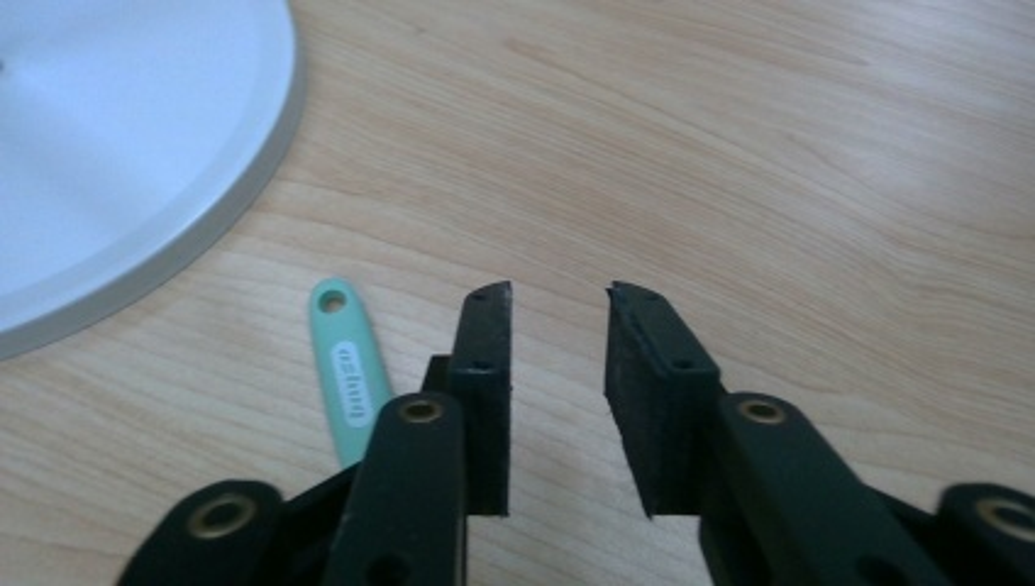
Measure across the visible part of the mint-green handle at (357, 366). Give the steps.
Physical span ~ 1.6 cm
Edges: (320, 376), (380, 361)
Span in the image = sqrt((380 - 320)**2 + (376 - 361)**2) = 62 px
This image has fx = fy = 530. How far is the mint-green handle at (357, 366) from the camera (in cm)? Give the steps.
Depth = focal length * physical span / span in the image = 530 * 1.6 / 62 = 13.7 cm
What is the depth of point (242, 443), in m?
0.140
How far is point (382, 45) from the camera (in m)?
0.210
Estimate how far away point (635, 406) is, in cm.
8.5
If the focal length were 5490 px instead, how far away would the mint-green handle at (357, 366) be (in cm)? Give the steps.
Depth = focal length * physical span / span in the image = 5490 * 1.6 / 62 = 141.7 cm
